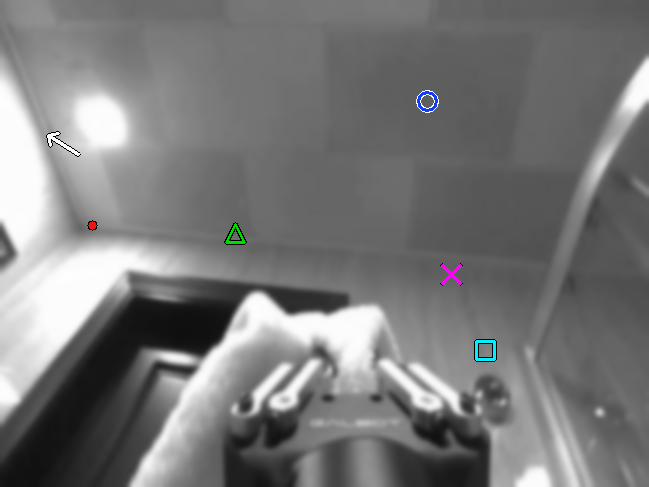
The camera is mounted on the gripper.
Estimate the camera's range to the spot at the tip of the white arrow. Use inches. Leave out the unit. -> 50.9
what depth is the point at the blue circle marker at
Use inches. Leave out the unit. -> 39.9
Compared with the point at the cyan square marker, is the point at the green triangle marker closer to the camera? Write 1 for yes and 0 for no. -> 0
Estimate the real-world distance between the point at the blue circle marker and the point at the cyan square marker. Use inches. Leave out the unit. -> 23.0
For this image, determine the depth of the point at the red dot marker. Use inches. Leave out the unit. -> 57.3
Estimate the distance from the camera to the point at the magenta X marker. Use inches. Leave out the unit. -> 46.2
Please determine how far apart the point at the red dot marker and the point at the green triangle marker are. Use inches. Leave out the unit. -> 26.8
